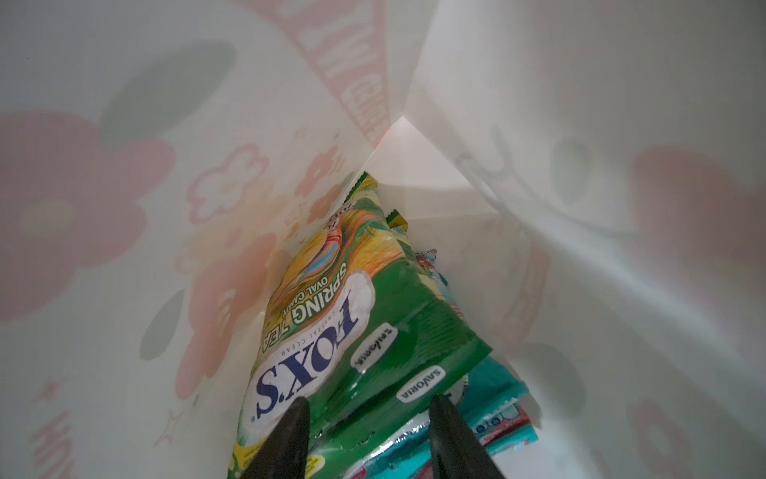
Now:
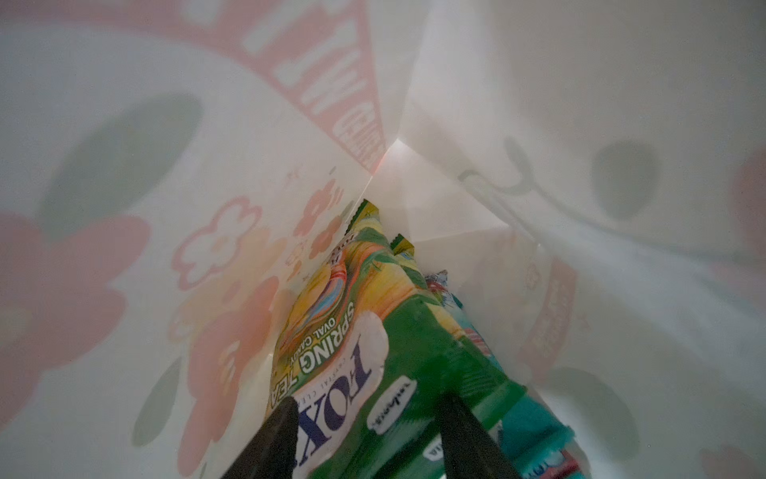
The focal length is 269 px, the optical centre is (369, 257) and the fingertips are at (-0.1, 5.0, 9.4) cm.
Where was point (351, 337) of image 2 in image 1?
[341, 293]
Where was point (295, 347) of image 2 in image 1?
[288, 301]
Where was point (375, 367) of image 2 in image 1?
[362, 316]
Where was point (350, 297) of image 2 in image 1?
[344, 258]
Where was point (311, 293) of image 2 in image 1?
[306, 255]
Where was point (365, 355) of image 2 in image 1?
[353, 307]
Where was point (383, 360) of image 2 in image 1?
[369, 310]
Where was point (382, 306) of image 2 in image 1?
[372, 266]
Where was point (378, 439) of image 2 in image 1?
[359, 377]
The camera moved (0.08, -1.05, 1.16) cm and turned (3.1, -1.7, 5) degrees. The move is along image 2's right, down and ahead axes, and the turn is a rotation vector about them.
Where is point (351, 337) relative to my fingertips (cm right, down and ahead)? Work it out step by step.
Same point in image 1: (341, 293)
Lens distortion: small, but non-square pixels can throw off triangulation
Depth by eye ≈ 12.7 cm
Right of the camera ≈ -0.8 cm
Down from the camera ≈ 3.5 cm
From the fingertips = (right, down, depth) - fingertips = (-0.8, 3.5, 12.7) - (-0.1, 5.0, 9.4) = (-0.7, -1.5, 3.3) cm
Between the fingers? no
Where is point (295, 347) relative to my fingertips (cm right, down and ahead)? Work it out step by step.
Same point in image 1: (288, 301)
Lens distortion: small, but non-square pixels can throw off triangulation
Depth by eye ≈ 14.8 cm
Right of the camera ≈ -4.0 cm
Down from the camera ≈ 4.6 cm
From the fingertips = (right, down, depth) - fingertips = (-4.0, 4.6, 14.8) - (-0.1, 5.0, 9.4) = (-3.9, -0.4, 5.4) cm
Between the fingers? no
